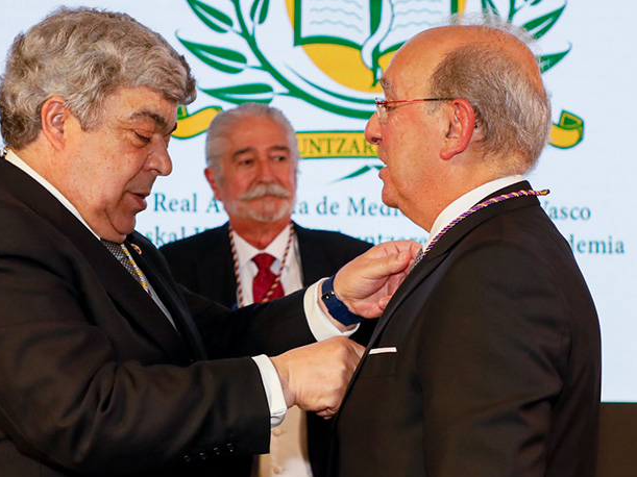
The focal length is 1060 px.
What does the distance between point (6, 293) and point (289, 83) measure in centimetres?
257

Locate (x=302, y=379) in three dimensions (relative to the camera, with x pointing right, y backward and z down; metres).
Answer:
(-0.03, -1.76, 0.23)

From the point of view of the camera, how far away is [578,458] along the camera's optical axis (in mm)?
1672

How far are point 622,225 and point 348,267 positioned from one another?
2.24m

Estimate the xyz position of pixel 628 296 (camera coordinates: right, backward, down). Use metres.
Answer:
(1.20, -4.09, 0.22)

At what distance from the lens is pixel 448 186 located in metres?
1.84

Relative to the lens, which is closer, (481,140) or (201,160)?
(481,140)

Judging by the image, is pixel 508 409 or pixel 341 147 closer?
pixel 508 409

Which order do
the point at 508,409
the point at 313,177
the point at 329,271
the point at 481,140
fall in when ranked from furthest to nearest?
the point at 313,177 > the point at 329,271 > the point at 481,140 > the point at 508,409

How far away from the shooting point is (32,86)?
1.82 metres

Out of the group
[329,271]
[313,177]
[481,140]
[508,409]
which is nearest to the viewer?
[508,409]

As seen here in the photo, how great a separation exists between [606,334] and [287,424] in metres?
1.52

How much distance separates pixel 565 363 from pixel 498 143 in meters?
0.42

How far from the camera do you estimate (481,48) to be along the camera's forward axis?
71.4 inches

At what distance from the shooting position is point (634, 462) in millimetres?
4303

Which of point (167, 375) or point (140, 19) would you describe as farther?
point (140, 19)

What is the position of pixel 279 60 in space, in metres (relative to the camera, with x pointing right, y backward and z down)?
(-0.15, -4.11, -0.69)

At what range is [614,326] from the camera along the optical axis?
13.4ft

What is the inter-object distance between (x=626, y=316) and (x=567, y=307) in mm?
2625

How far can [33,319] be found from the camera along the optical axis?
163cm

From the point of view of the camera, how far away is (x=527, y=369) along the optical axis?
150 centimetres

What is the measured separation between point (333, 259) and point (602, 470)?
5.37ft

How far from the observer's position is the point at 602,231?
13.4 feet
